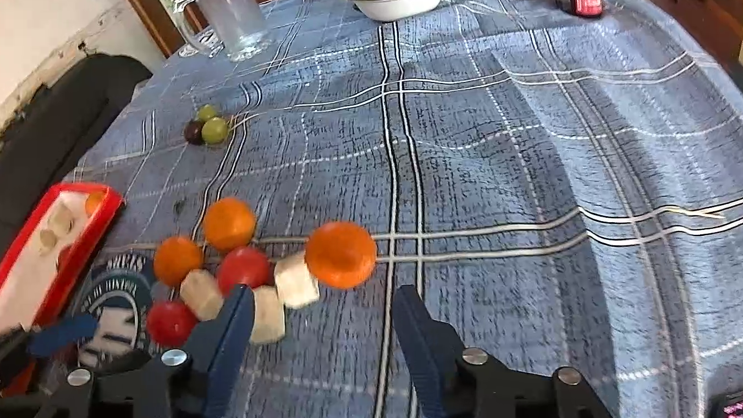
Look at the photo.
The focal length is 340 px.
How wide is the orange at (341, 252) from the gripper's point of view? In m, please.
0.035 m.

